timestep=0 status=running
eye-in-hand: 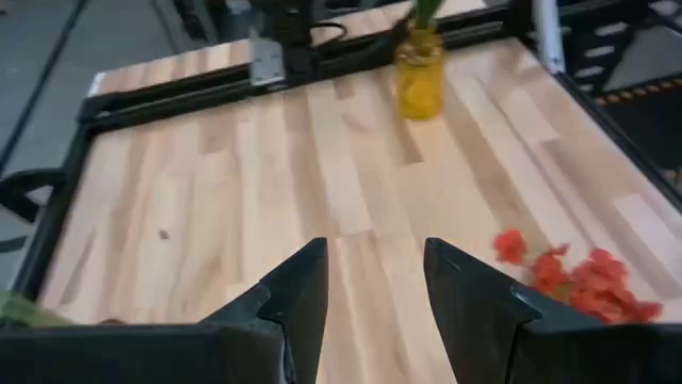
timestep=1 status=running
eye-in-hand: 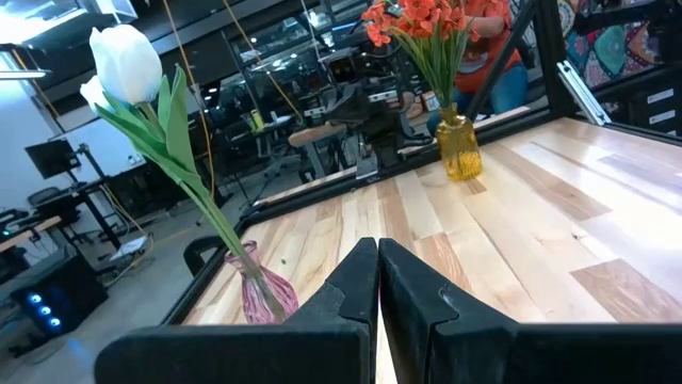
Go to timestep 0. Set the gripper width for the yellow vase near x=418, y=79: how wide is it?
0.059 m
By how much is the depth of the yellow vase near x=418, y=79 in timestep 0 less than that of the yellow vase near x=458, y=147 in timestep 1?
0.135 m
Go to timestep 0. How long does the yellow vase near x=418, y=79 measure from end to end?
0.118 m
